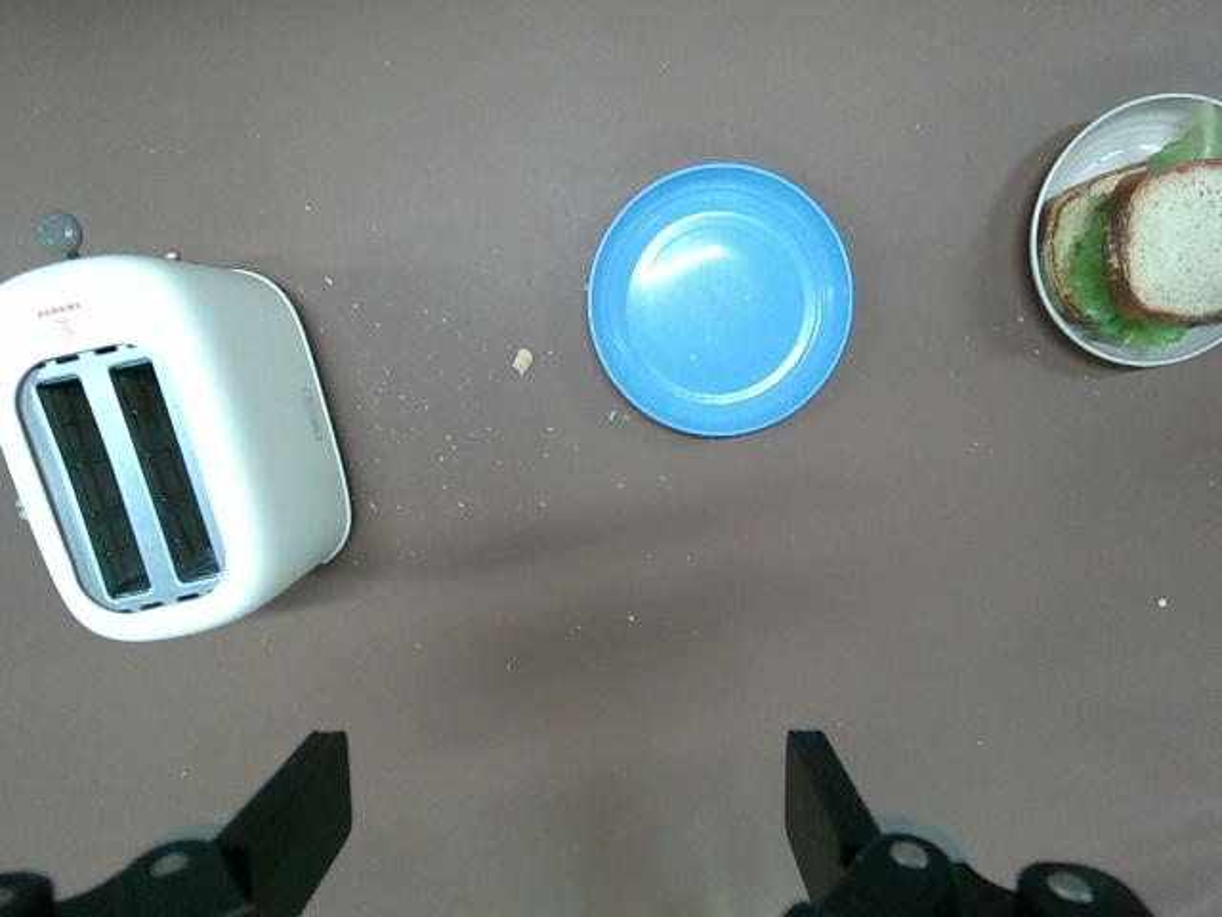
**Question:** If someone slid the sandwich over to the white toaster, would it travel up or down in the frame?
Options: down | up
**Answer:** down

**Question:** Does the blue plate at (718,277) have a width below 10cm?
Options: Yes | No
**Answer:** No

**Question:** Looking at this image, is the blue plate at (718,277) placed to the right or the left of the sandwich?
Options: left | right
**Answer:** left

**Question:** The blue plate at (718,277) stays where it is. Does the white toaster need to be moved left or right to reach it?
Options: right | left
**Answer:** right

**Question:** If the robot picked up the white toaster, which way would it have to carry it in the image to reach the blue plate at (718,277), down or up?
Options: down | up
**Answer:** up

